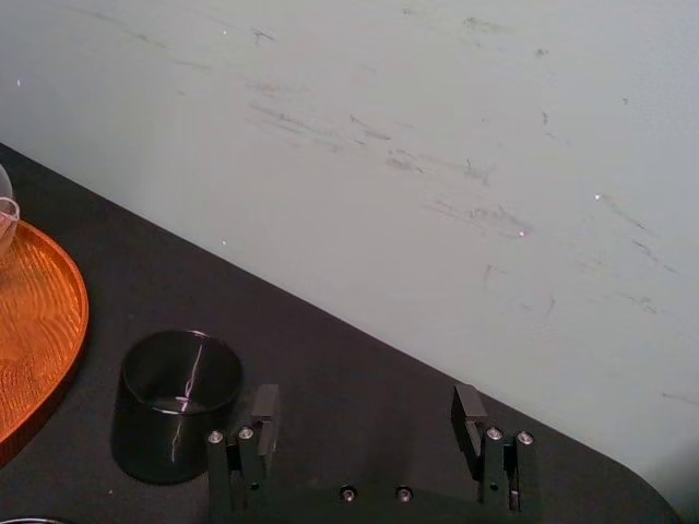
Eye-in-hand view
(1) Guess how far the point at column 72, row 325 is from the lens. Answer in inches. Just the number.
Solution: 11.9
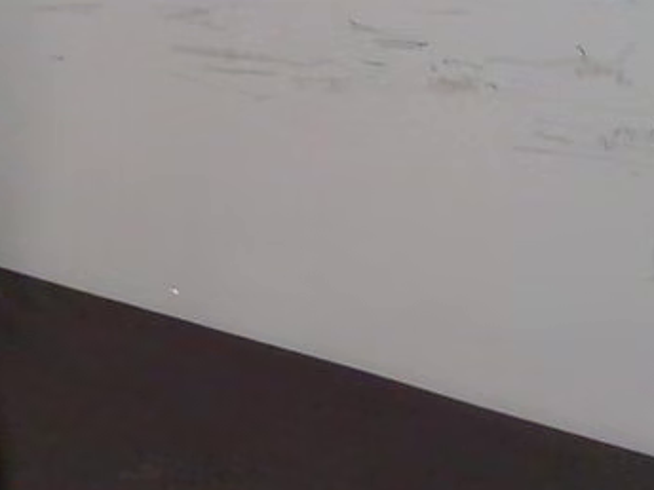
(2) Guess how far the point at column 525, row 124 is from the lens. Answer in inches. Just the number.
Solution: 14.4
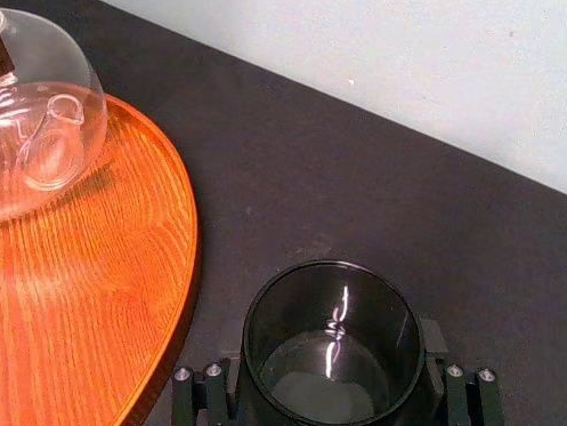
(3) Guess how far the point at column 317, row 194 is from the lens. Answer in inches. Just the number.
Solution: 11.3
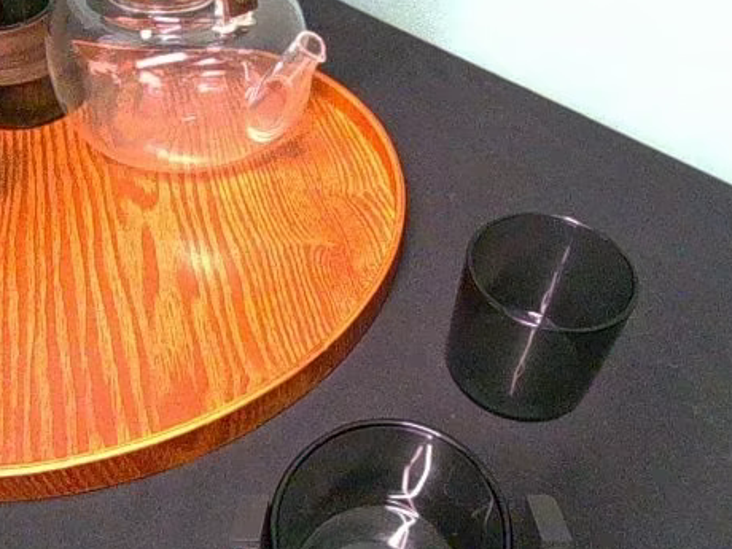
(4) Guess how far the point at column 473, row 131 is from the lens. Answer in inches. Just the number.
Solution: 15.8
